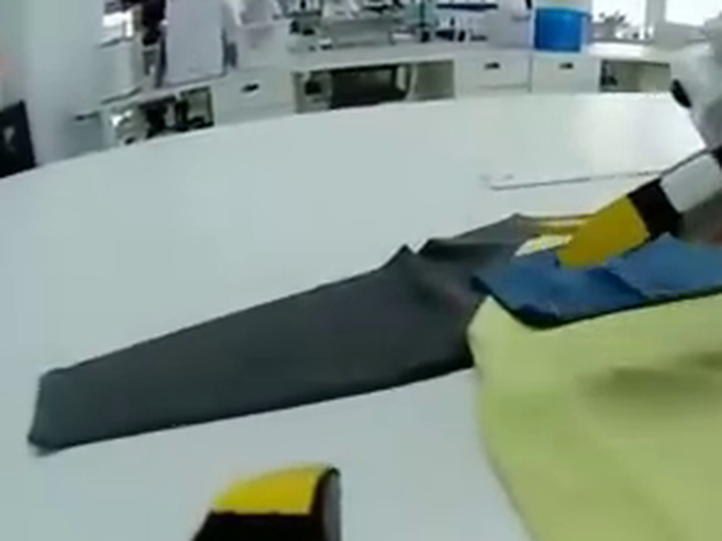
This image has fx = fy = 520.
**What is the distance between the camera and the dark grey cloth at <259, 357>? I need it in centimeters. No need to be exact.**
~34 cm

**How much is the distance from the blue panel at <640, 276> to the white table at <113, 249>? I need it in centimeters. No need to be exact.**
~54 cm

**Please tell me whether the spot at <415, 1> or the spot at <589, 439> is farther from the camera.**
the spot at <415, 1>

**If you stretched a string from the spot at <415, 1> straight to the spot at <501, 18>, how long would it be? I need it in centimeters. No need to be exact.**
~318 cm

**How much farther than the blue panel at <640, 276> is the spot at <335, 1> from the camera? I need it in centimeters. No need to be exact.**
~536 cm

